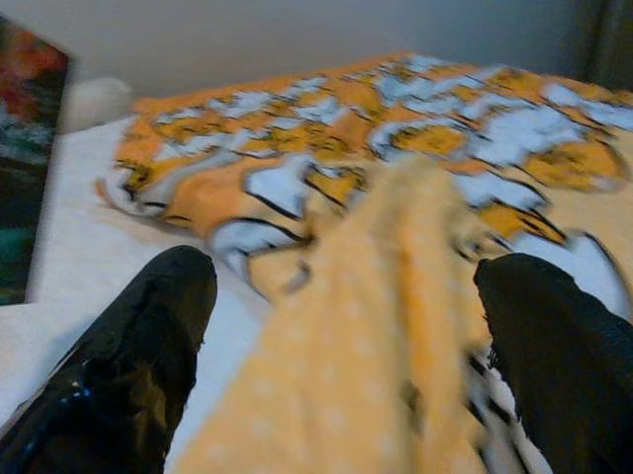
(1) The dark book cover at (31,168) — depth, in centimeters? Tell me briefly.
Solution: Depth: 29 centimetres.
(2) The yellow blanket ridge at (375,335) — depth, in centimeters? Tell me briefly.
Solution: Depth: 23 centimetres.
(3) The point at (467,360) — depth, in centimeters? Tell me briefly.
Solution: Depth: 22 centimetres.
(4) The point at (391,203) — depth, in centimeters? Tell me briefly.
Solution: Depth: 34 centimetres.
